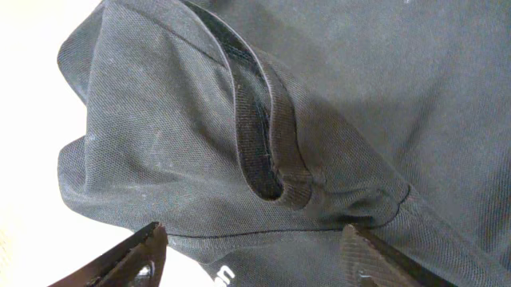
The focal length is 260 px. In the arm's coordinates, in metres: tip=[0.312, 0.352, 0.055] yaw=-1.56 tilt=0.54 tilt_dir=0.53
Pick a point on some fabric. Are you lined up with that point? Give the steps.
Fabric: pixel (295, 119)
Going straight down, the gripper lands at: (276, 211)
Gap right in the image ≈ 0.012 m
Gap up in the image ≈ 0.046 m
Image right, in the arm's axes = (cos(yaw), sin(yaw)) = (cos(-1.56), sin(-1.56)) = (0.011, -1.000)
Image up, in the arm's axes = (-sin(yaw), cos(yaw)) = (1.000, 0.011)
Move = gap right · image right + gap up · image up = 0.012 · (0.011, -1.000) + 0.046 · (1.000, 0.011) = (0.046, -0.011) m
Target = tip + move = (0.312, 0.352) + (0.046, -0.011) = (0.358, 0.341) m
Length of the move = √(0.046² + (-0.011)²) = 0.047 m
Lined up (within 0.02 m)? 0.047 ≥ 0.02, so no
